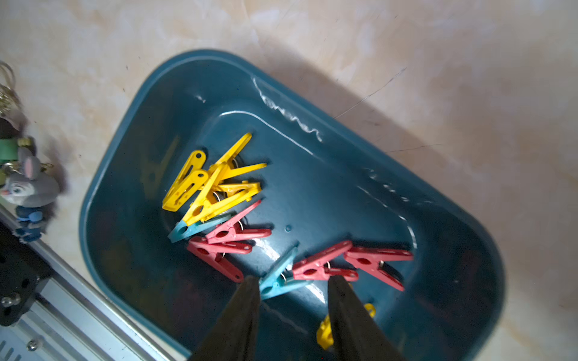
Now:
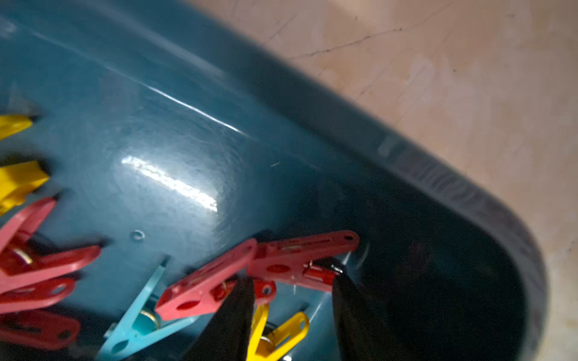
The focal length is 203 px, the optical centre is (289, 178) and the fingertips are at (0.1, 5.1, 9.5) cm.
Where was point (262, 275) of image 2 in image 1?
[354, 263]
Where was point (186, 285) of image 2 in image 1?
[309, 260]
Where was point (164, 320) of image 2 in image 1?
[294, 279]
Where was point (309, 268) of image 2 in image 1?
[381, 266]
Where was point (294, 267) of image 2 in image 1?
[373, 263]
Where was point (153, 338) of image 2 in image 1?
[285, 290]
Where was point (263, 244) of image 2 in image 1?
[354, 245]
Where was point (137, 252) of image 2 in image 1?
[285, 237]
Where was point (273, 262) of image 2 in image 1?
[361, 256]
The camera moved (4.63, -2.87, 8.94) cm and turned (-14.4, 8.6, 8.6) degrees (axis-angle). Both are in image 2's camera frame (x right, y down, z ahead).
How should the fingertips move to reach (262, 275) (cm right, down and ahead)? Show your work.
Same point in image 1: (354, 263)
Lens distortion: small
With the camera's turn undone = (354, 263) rotated by (14.4, -8.6, -8.6) degrees = (326, 199)
Parallax in y = 199 - 275 = -76 px
Pixels from centre = 199 - 178 = 21 px
Depth = (focal length * move down - pixels from centre * move ahead) / parallax = (203 * (-2.87) - 21 * 8.94) / (-76) = (-582.61 - 187.74) / (-76) = -770.35 / (-76) = 10.1 cm
Right of the camera: about -1.3 cm
Down from the camera: about 4.5 cm
From the fingertips = (right, down, depth) - fingertips = (-1.3, 4.5, 10.1) - (0.1, 5.1, 9.5) = (-1.4, -0.6, 0.6) cm
Between the fingers? maybe
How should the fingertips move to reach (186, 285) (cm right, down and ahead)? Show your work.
Same point in image 1: (309, 260)
Lens distortion: small
With the camera's turn undone = (309, 260) rotated by (14.4, -8.6, -8.6) degrees = (286, 203)
Parallax in x = 286 - 186 = 100 px
Pixels from centre = 286 - 289 = -3 px
Depth = (focal length * move right - pixels from centre * move ahead) / parallax = (203 * 4.63 - (-3) * 8.94) / 100 = (939.89 - (-26.82)) / 100 = 966.71 / 100 = 9.7 cm
Right of the camera: about -5.0 cm
Down from the camera: about 4.8 cm
From the fingertips = (right, down, depth) - fingertips = (-5.0, 4.8, 9.7) - (0.1, 5.1, 9.5) = (-5.1, -0.3, 0.2) cm
Between the fingers? no
